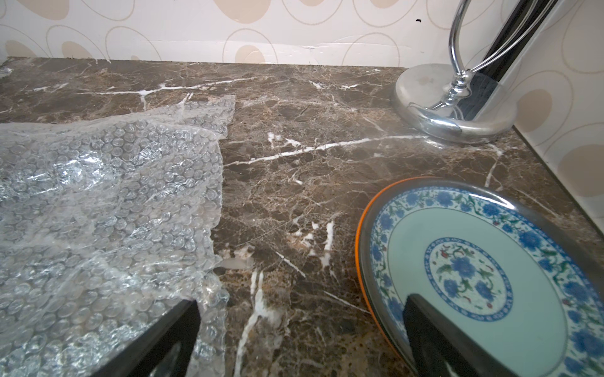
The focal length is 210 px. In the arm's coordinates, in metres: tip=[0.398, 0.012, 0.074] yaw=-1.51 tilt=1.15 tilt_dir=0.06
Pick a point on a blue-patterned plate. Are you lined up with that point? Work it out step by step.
Blue-patterned plate: at (451, 244)
Where the gripper would land if lowered vertically: (301, 329)
Offset right in the picture ≈ 0.114 m
Offset up in the picture ≈ 0.050 m
Picture right, in the arm's axes = (cos(yaw), sin(yaw)) = (cos(-1.51), sin(-1.51)) = (0.061, -0.998)
Picture up, in the arm's axes = (-sin(yaw), cos(yaw)) = (0.998, 0.061)
Move = offset right × picture right + offset up × picture up = 0.114 × (0.061, -0.998) + 0.050 × (0.998, 0.061) = (0.057, -0.111) m
New position = tip + move = (0.398, 0.012) + (0.057, -0.111) = (0.455, -0.099) m
Distance to move = √(0.057² + (-0.111)²) = 0.125 m
Lined up (within 0.02 m)? 0.125 ≥ 0.02, so no
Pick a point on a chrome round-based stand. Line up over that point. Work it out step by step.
Chrome round-based stand: at (464, 109)
Where the gripper would land if lowered vertically: (301, 329)
Offset right in the picture ≈ 0.193 m
Offset up in the picture ≈ 0.206 m
Picture right, in the arm's axes = (cos(yaw), sin(yaw)) = (cos(-1.51), sin(-1.51)) = (0.061, -0.998)
Picture up, in the arm's axes = (-sin(yaw), cos(yaw)) = (0.998, 0.061)
Move = offset right × picture right + offset up × picture up = 0.193 × (0.061, -0.998) + 0.206 × (0.998, 0.061) = (0.217, -0.180) m
New position = tip + move = (0.398, 0.012) + (0.217, -0.180) = (0.615, -0.168) m
Distance to move = √(0.217² + (-0.180)²) = 0.282 m
Lined up before the move (within 0.02 m)? 0.282 ≥ 0.02, so no
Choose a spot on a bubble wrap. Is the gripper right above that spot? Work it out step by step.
Bubble wrap: at (110, 186)
Where the gripper would land if lowered vertically: (301, 329)
Offset right in the picture ≈ -0.194 m
Offset up in the picture ≈ 0.114 m
Picture right, in the arm's axes = (cos(yaw), sin(yaw)) = (cos(-1.51), sin(-1.51)) = (0.061, -0.998)
Picture up, in the arm's axes = (-sin(yaw), cos(yaw)) = (0.998, 0.061)
Move = offset right × picture right + offset up × picture up = -0.194 × (0.061, -0.998) + 0.114 × (0.998, 0.061) = (0.102, 0.201) m
New position = tip + move = (0.398, 0.012) + (0.102, 0.201) = (0.500, 0.213) m
Distance to move = √(0.102² + 0.201²) = 0.225 m
Lined up (within 0.02 m)? 0.225 ≥ 0.02, so no
